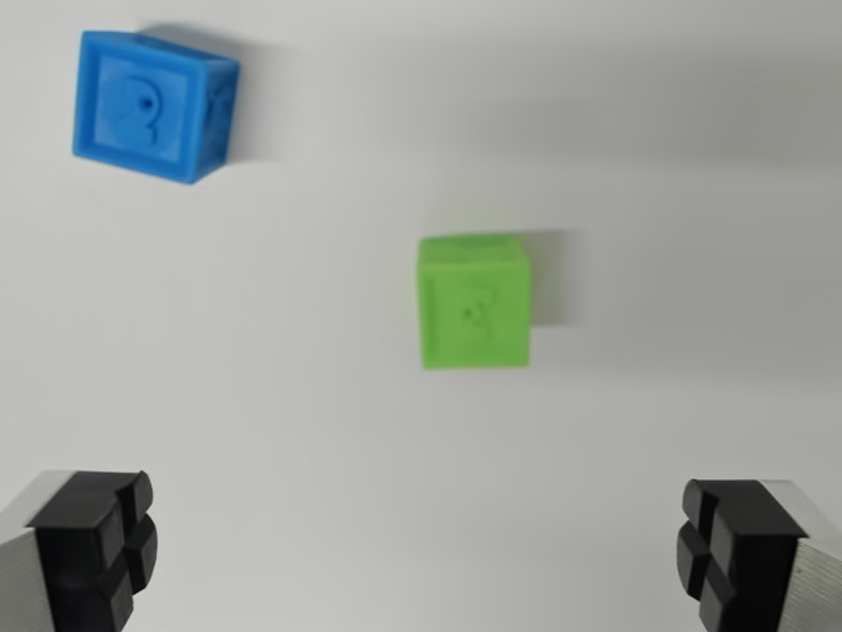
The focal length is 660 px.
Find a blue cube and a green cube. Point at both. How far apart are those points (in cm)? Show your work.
Blue cube: pixel (153, 98), depth ≈ 28.8 cm
Green cube: pixel (475, 289), depth ≈ 31.4 cm
Offset in the image plane ≈ 16.2 cm
Depth offset = 31.4 − 28.8 = 2.6 cm
Straight-line distance = √(offset in the image plane² + depth offset²) = √(16.2² + 2.6²) = 16.4 cm
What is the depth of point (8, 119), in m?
0.342
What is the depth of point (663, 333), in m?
0.373
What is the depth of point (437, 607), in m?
0.444
